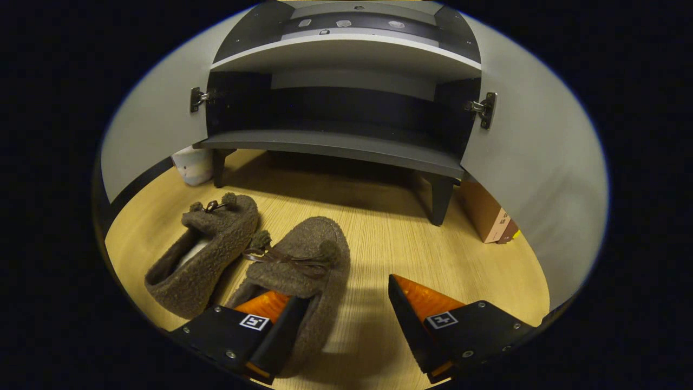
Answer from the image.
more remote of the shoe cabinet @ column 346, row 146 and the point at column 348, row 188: point at column 348, row 188
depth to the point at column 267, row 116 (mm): 449
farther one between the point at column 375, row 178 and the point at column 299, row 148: point at column 375, row 178
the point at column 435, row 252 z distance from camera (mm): 243
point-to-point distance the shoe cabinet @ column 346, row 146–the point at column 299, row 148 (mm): 70
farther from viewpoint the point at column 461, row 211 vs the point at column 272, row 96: point at column 272, row 96
